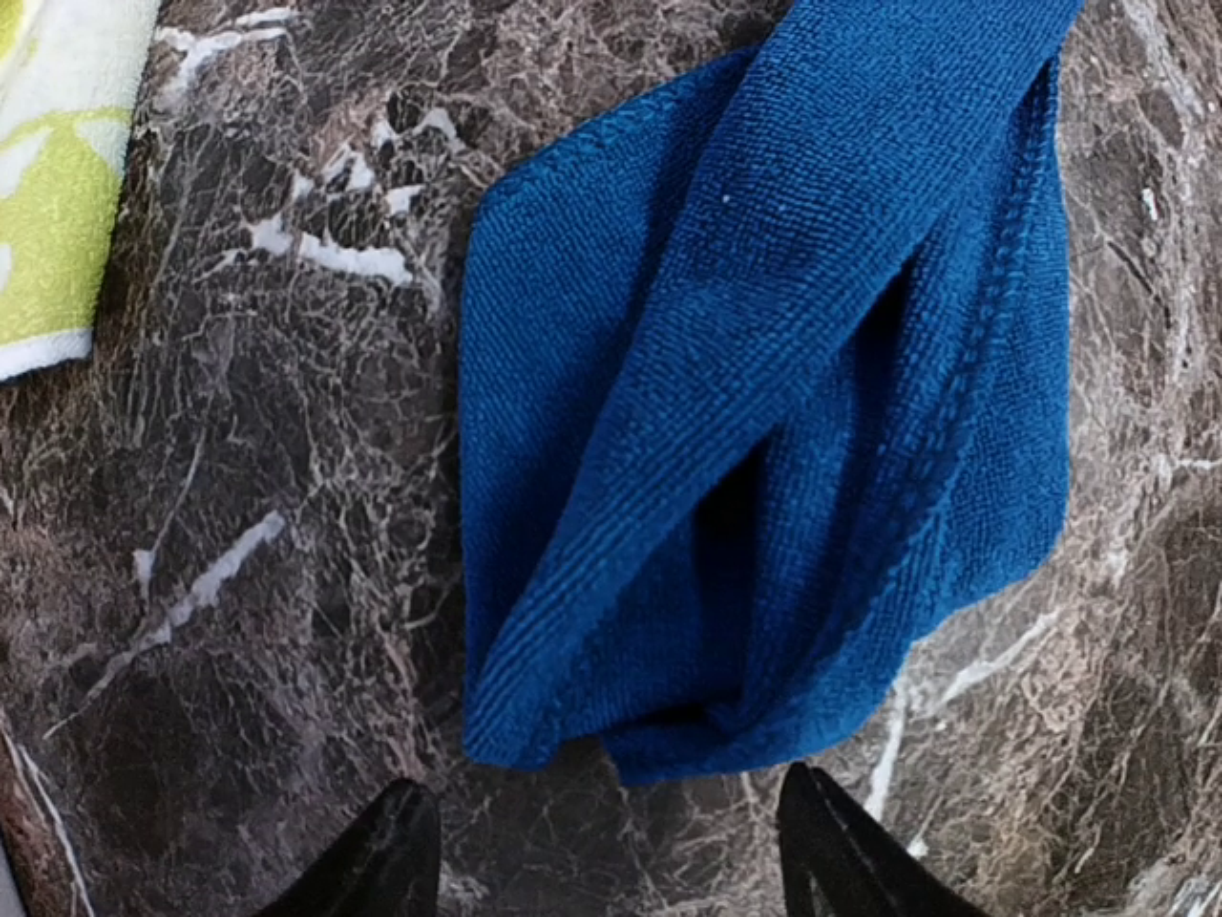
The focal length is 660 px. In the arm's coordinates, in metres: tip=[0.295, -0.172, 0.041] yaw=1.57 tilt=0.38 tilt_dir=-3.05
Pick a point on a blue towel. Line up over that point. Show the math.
Blue towel: pixel (766, 383)
Going straight down, the gripper lands at: (614, 731)
Error right in the picture ≈ 0.020 m
Error up in the picture ≈ 0.064 m
Picture right, in the arm's axes = (cos(yaw), sin(yaw)) = (cos(1.57), sin(1.57)) = (0.001, 1.000)
Picture up, in the arm's axes = (-sin(yaw), cos(yaw)) = (-1.000, 0.001)
Move = error right × picture right + error up × picture up = 0.020 × (0.001, 1.000) + 0.064 × (-1.000, 0.001) = (-0.064, 0.020) m
Target = tip + move = (0.295, -0.172) + (-0.064, 0.020) = (0.231, -0.152) m
Distance to move = √((-0.064)² + 0.020²) = 0.067 m
Lined up before the move (within 0.02 m)? 0.067 ≥ 0.02, so no
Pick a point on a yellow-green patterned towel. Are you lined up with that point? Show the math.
Yellow-green patterned towel: pixel (52, 211)
Going straight down, the gripper lands at: (614, 731)
Error right in the picture ≈ -0.118 m
Error up in the picture ≈ 0.109 m
Picture right, in the arm's axes = (cos(yaw), sin(yaw)) = (cos(1.57), sin(1.57)) = (0.001, 1.000)
Picture up, in the arm's axes = (-sin(yaw), cos(yaw)) = (-1.000, 0.001)
Move = error right × picture right + error up × picture up = -0.118 × (0.001, 1.000) + 0.109 × (-1.000, 0.001) = (-0.109, -0.118) m
Target = tip + move = (0.295, -0.172) + (-0.109, -0.118) = (0.186, -0.290) m
Distance to move = √((-0.109)² + (-0.118)²) = 0.161 m
Lined up (within 0.02 m)? 0.161 ≥ 0.02, so no
